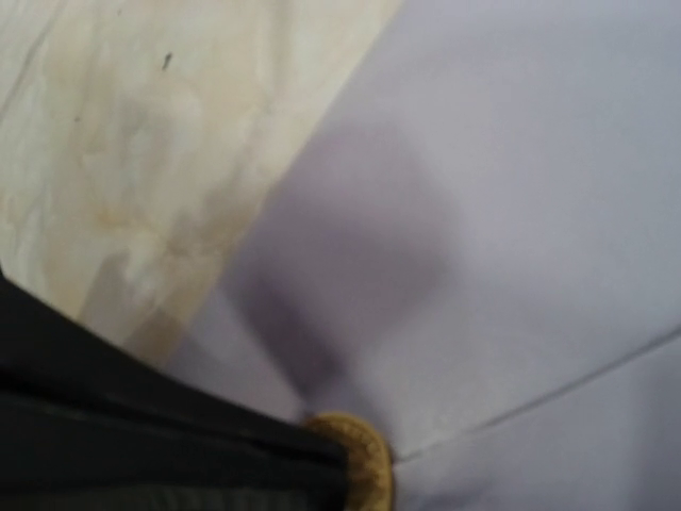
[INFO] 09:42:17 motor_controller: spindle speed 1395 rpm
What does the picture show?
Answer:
A black gripper at a gold, coin-like disc on a pale lavender-grey surface, with a cream marbled surface beside it.
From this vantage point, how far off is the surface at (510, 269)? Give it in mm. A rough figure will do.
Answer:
83
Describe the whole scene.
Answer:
A black gripper reaches in from the lower left, with its tip at a round gold disc that looks like a coin. Most of the view is a smooth, pale lavender-grey surface with a thin dark line across it and soft shadows. A cream, marble-patterned surface fills the upper left.
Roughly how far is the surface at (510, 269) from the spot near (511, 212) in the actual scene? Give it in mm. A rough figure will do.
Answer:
9
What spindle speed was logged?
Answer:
1395 rpm
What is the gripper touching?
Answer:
A round gold coin-like disc
